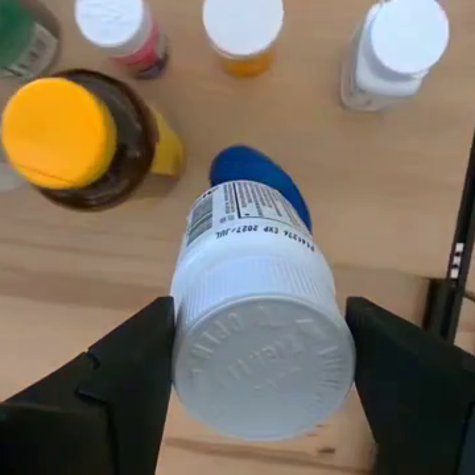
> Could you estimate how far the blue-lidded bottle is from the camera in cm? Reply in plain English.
It's roughly 22.8 centimetres from the lens.
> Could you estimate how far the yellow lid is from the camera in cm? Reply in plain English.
It's roughly 18.3 centimetres from the lens.
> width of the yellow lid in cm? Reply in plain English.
Something like 4.9 centimetres.
